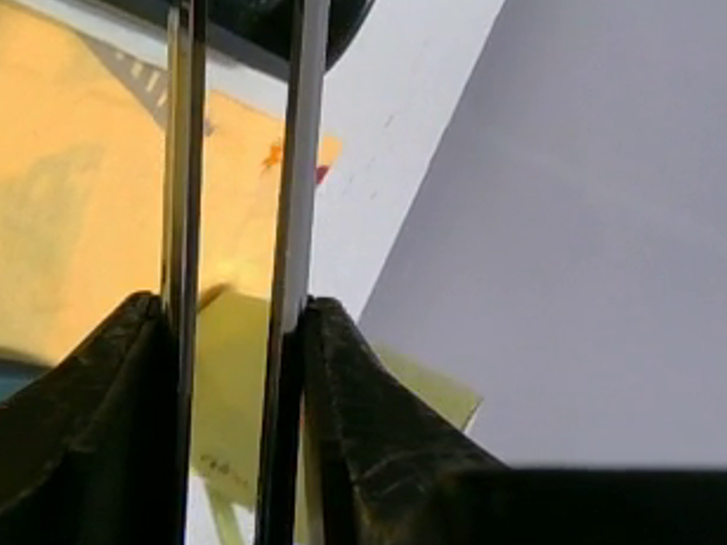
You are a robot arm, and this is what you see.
whats closer to the camera point <260, 385> or point <671, 307> point <260, 385>
Between point <225, 326> and point <619, 461>, which is nearer the lens? point <225, 326>
what is distance of point <544, 241> to the camera
In cm, please. Number only. 71.8
Nearer to camera: point <482, 281>, or point <27, 272>? point <27, 272>
